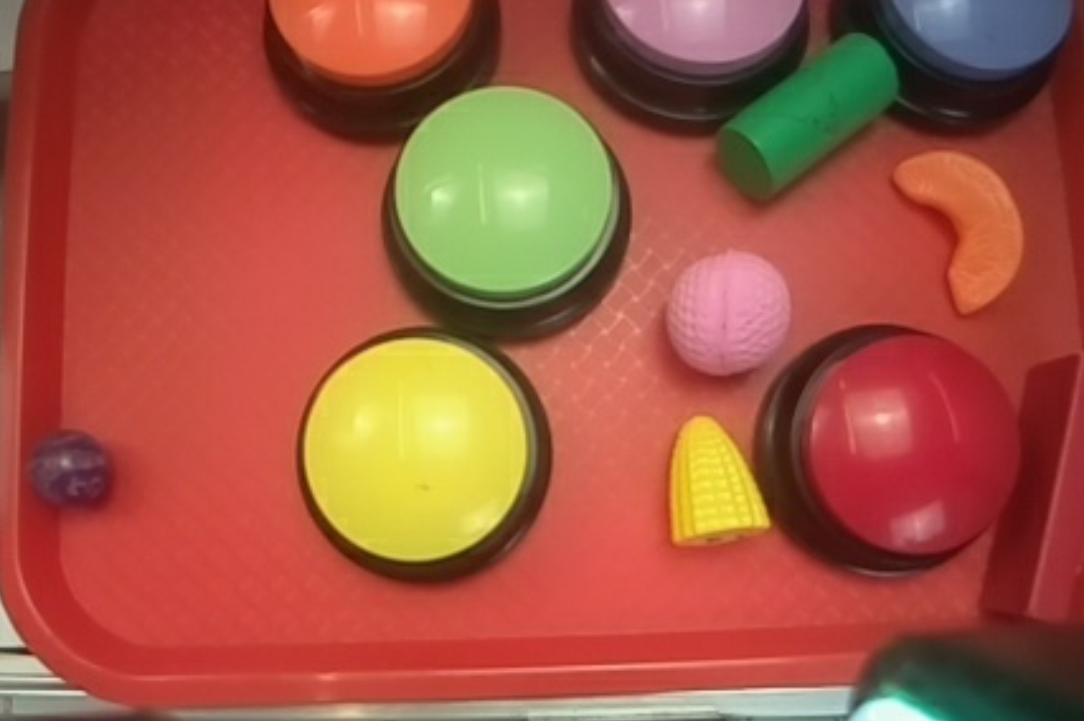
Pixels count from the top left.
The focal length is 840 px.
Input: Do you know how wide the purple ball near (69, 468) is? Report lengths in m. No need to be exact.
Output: Close to 0.03 m.
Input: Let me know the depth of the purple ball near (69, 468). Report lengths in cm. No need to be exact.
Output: Its depth is about 27 cm.
